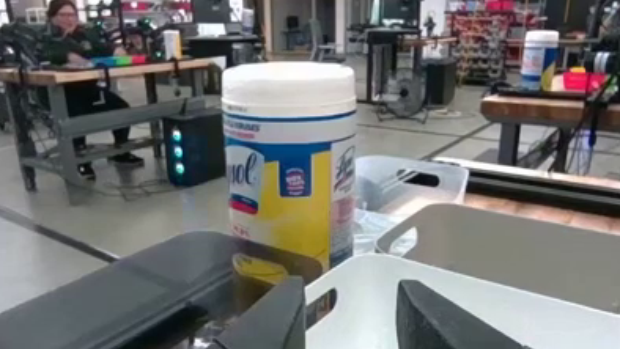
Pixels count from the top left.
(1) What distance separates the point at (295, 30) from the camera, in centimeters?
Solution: around 548.8 cm
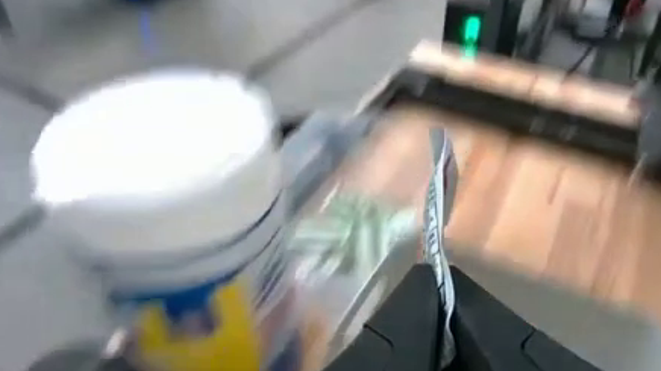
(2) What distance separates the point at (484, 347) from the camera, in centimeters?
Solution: around 6.6 cm
